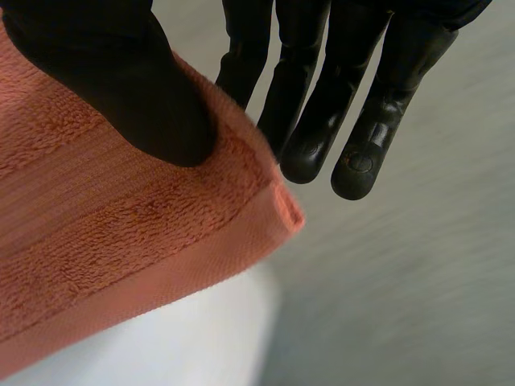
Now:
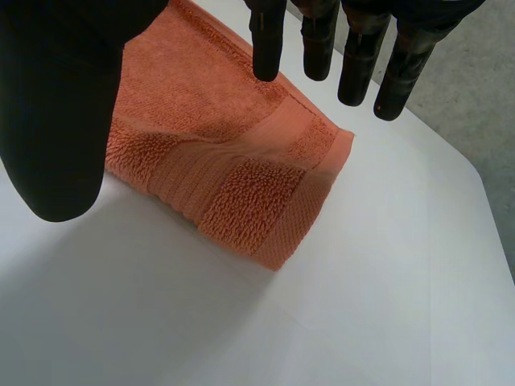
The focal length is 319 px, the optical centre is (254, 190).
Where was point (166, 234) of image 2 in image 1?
out of view
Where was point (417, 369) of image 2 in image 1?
out of view
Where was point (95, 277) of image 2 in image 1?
out of view
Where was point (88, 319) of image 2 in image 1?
out of view
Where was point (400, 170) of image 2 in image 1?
[181, 312]
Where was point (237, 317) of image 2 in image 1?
out of view
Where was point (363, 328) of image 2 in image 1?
out of view
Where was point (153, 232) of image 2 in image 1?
out of view
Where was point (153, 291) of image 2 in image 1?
out of view
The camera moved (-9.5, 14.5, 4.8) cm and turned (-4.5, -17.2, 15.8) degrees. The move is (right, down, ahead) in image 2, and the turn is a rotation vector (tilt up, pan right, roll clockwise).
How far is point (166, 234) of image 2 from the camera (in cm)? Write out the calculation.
Same point in image 1: out of view, so can't triangulate
Depth by eye ≈ 15.1 cm
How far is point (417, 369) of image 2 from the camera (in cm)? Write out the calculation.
Same point in image 1: out of view, so can't triangulate
Depth by eye ≈ 18.5 cm
